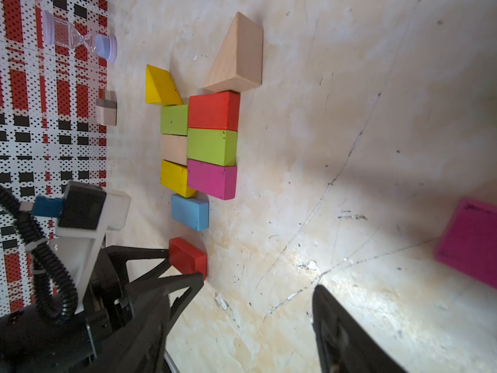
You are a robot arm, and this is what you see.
Estimate the left/right move needed to align the gripper with the blue wooden block at pixel (190, 210).
[a] 0.052 metres left
[b] 0.052 metres right

a

Estimate the left/right move needed to align the gripper with the magenta block at pixel (213, 179).
[a] 0.023 metres right
[b] 0.023 metres left

b

Estimate the left/right move needed to align the gripper with the red wooden block at pixel (213, 109).
[a] 0.023 metres right
[b] 0.023 metres left

b

Looking at the wrist camera feed, what's the up/down separation between the red wooden block at pixel (213, 109) and the gripper's pointing line?
[a] 0.059 metres up
[b] 0.059 metres down

a

At what distance from the camera does the blue wooden block at pixel (190, 210) appear?
[a] 0.749 metres
[b] 0.415 metres
[c] 0.230 metres
[d] 1.350 metres

c

Forward distance along the approach axis, fingertips to the red wooden block at pixel (213, 109)?
[a] 0.136 metres
[b] 0.275 metres
[c] 0.554 metres
[d] 0.067 metres

a

